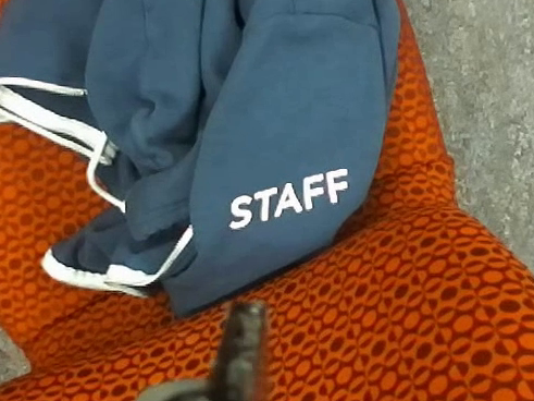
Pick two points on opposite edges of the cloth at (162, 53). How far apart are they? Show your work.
Real size ~ 32.7 cm
Edge pixels: (4, 10), (386, 115)
Size in pixels = sqrt((386 - 4)**2 + (115 - 10)**2) = 396 px
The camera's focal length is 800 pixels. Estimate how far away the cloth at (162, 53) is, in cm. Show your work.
Distance from the camera = focal length * real size / size in pixels = 800 * 32.7 / 396 = 66.1 cm
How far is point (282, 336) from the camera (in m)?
0.572
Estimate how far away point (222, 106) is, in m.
0.602
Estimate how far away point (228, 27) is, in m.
0.628
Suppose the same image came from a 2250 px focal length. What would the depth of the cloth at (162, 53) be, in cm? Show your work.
Distance from the camera = focal length * real size / size in pixels = 2250 * 32.7 / 396 = 185.8 cm
